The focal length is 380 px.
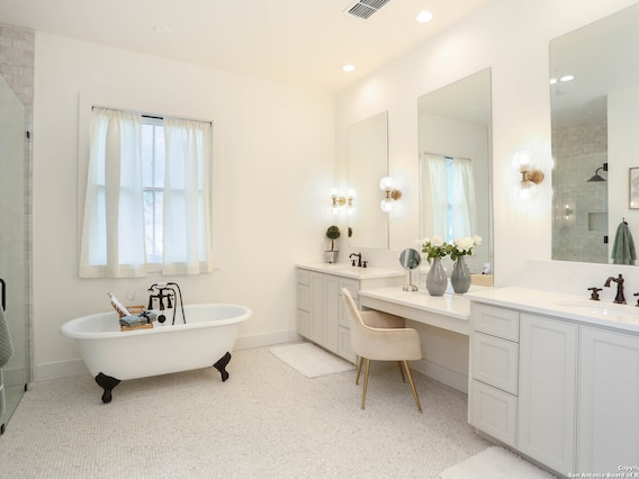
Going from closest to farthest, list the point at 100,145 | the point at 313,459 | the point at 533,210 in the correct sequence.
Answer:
the point at 313,459, the point at 533,210, the point at 100,145

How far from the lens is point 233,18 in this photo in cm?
309

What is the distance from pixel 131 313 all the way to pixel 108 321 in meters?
0.22

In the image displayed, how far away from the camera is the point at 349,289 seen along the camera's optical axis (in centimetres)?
358

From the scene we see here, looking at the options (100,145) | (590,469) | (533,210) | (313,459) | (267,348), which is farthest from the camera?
(267,348)

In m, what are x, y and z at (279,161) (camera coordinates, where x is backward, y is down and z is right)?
(-4.45, -0.93, -0.48)

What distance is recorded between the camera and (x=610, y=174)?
2296 millimetres

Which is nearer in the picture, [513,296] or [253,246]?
[513,296]

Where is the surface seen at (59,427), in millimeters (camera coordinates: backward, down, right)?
(-2448, 1257, -1739)

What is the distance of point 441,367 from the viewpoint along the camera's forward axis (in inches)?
131

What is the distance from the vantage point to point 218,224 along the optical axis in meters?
4.02

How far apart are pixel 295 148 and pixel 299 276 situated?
153 centimetres

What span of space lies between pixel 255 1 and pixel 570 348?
308 cm

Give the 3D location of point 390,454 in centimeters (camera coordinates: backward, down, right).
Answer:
(-223, 127, 42)

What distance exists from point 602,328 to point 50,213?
4054mm

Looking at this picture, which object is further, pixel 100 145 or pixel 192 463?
pixel 100 145

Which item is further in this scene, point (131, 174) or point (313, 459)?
point (131, 174)

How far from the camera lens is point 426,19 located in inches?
122

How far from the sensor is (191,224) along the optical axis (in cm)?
380

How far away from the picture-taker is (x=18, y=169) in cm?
286

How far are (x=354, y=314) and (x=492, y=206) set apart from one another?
4.37 feet

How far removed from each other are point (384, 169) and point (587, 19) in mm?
1987

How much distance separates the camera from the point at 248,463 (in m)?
2.12
